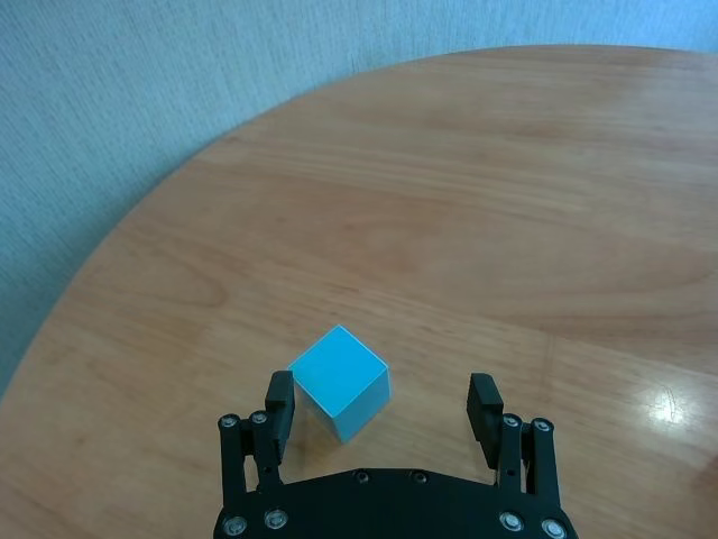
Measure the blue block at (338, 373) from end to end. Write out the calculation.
Actual span ≈ 4.0 cm
Edge pixels: (313, 345), (374, 414)
Span in pixels = √((374 − 313)² + (414 − 345)²) = 92 px
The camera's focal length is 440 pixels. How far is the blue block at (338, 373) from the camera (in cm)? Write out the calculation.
Depth = focal length × actual span ÷ span in pixels = 440 × 4.0 ÷ 92 = 19.1 cm
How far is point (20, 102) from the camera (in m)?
0.265
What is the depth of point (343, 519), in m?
0.098
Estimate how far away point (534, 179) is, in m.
0.281
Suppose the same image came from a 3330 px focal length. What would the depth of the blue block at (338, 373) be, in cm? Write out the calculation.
Depth = focal length × actual span ÷ span in pixels = 3330 × 4.0 ÷ 92 = 144.8 cm
